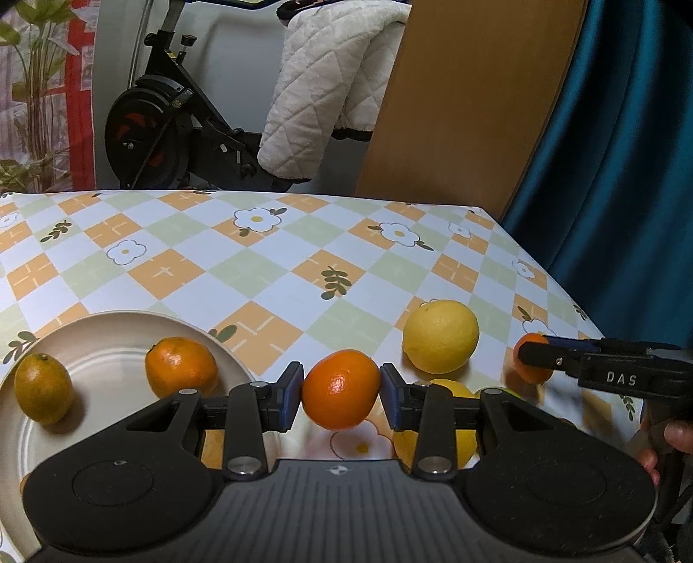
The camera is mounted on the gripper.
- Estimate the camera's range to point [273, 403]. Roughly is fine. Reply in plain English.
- From the lens, point [273, 403] is about 11 cm away.
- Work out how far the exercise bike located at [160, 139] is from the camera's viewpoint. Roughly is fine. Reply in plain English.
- The range from the camera to the exercise bike located at [160, 139] is 93 cm.
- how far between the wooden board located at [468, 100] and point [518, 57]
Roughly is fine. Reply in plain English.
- The actual distance between the wooden board located at [468, 100] and point [518, 57] is close to 14 cm.
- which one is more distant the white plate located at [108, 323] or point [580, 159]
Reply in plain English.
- Ranking the white plate located at [108, 323] and point [580, 159] by depth, the farther comes out as point [580, 159].
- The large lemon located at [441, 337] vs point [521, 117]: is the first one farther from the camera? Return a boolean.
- false
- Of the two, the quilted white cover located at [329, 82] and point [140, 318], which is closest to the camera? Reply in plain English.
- Between point [140, 318] and the quilted white cover located at [329, 82], the nearer to the camera turns out to be point [140, 318].
